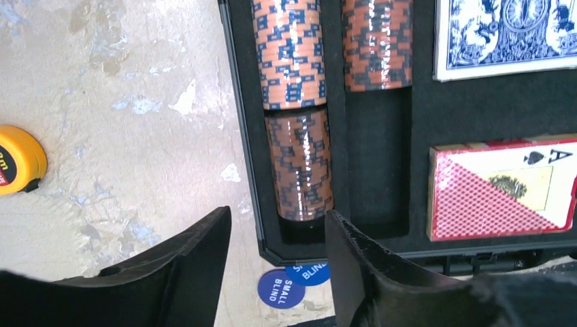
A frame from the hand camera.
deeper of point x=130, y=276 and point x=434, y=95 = point x=434, y=95
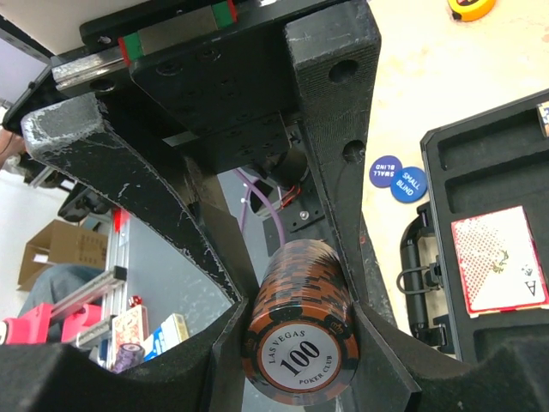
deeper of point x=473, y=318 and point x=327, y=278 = point x=473, y=318
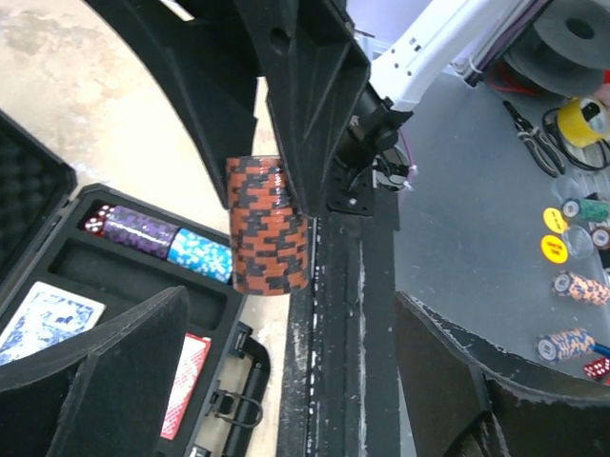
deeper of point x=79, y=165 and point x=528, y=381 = point x=79, y=165
